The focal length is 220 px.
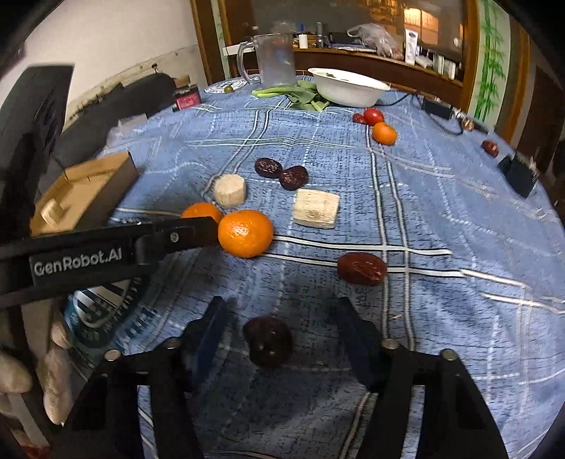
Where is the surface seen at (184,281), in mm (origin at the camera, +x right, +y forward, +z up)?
(-67, 142, -27)

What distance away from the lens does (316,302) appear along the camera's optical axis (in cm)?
12.5

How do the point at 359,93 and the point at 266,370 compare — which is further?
the point at 359,93

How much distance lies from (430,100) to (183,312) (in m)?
0.576

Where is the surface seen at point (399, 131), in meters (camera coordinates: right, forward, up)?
(0.180, 0.255, 0.167)

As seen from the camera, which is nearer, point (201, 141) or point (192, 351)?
point (192, 351)

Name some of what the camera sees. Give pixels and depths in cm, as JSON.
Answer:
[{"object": "red date", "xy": [361, 269], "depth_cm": 12.1}, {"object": "dark date", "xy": [269, 342], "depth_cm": 9.8}]

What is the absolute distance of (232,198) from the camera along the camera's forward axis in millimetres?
175

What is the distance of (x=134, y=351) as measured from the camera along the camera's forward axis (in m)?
0.107

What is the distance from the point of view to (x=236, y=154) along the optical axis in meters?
0.238

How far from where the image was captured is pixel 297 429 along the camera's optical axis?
8.1cm

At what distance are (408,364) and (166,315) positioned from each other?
0.140m

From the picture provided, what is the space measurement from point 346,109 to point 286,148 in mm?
174

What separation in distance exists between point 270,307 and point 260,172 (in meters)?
0.129

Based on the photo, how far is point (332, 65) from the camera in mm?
666

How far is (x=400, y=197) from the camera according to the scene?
0.518 feet

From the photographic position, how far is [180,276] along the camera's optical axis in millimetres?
145
